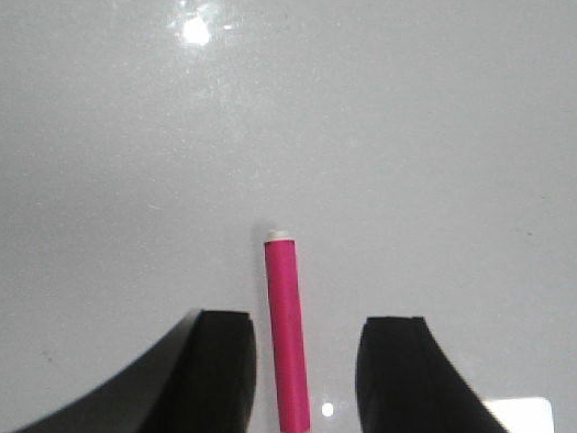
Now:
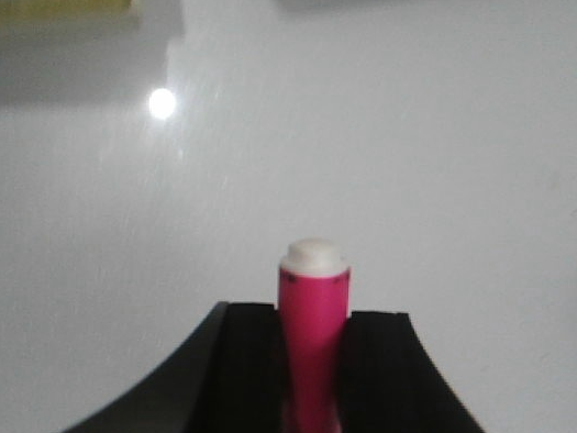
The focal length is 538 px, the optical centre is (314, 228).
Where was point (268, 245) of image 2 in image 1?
[379, 81]
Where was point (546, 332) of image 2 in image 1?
out of view
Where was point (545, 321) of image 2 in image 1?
out of view
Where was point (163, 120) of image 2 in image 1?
out of view
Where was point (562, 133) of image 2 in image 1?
out of view
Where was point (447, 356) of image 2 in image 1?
[516, 192]
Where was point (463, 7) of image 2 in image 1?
out of view
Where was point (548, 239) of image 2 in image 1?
out of view
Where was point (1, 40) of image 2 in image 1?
out of view
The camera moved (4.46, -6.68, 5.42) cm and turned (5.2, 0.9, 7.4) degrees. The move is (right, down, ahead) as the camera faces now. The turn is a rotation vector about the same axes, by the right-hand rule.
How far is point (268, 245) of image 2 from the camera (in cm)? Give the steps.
Match in image 1: (379, 81)
Lens distortion: small
Without the rotation = (379, 81) rotated by (-5.2, -0.9, -7.4) degrees = (353, 126)
Shift in y = 126 - 245 = -119 px
Pixels from centre = 126 - 228 = -102 px
Depth = (focal length × move down - pixels from centre × move ahead) / shift = (538 × (-6.68) - (-102) × 5.42) / (-119) = (-3593.84 - (-552.84)) / (-119) = -3041 / (-119) = 25.6 cm
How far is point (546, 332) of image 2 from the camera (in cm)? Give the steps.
Match in image 1: out of view, so can't triangulate
Depth ≈ 25.8 cm
